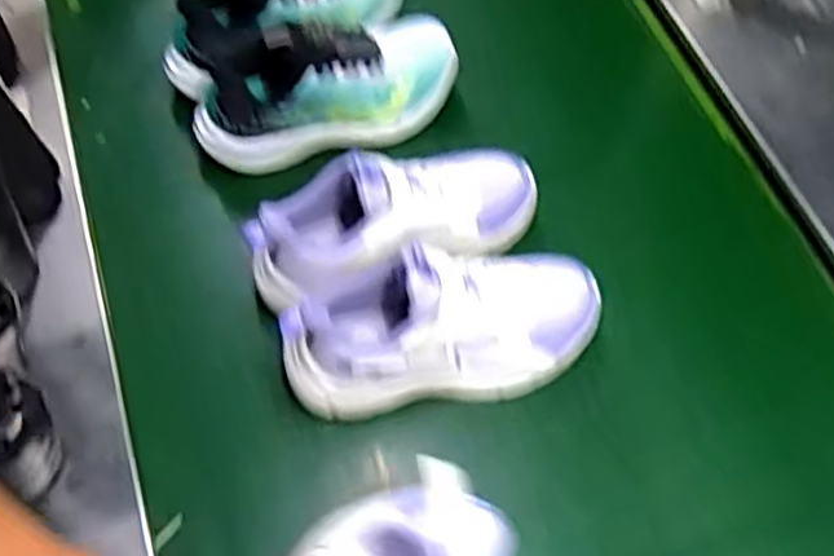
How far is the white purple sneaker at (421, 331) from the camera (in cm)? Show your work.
Opposite edges: (280, 348), (602, 302)
Real size across the line of sight ≈ 23.1 cm
Size in pixels = √((602 − 280)² + (348 − 302)²) = 325 px
Focal length ≈ 880 px
Distance from the camera = focal length × real size ÷ size in pixels = 880 × 23.1 ÷ 325 = 62.5 cm
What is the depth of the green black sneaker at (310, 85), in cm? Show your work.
Opposite edges: (191, 118), (458, 59)
Real size across the line of sight ≈ 23.4 cm
Size in pixels = √((458 − 191)² + (118 − 59)²) = 273 px
Distance from the camera = focal length × real size ÷ size in pixels = 880 × 23.4 ÷ 273 = 75.4 cm
